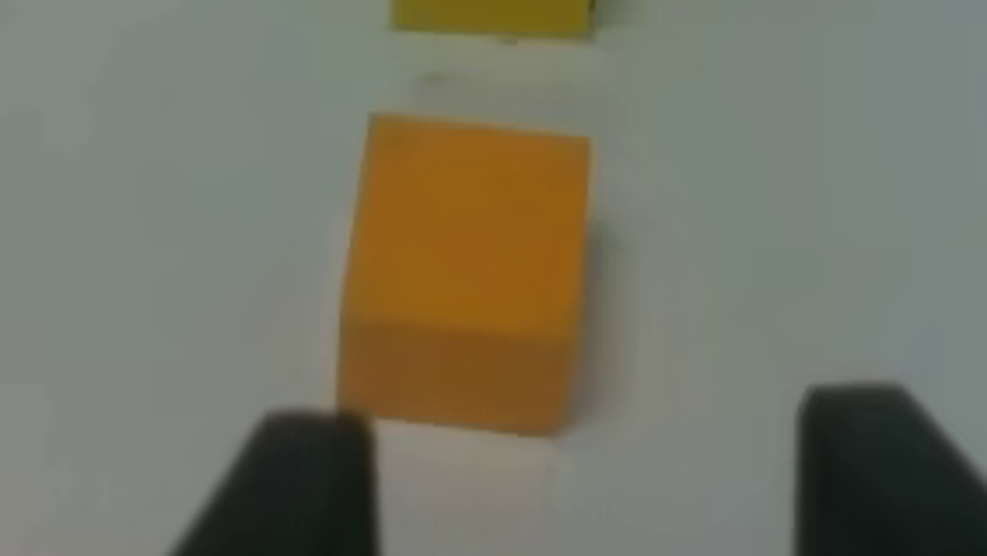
Prompt: How far off is the orange block at column 463, row 298 from whoever took this picture? No need to be exact.
Response: 14 inches

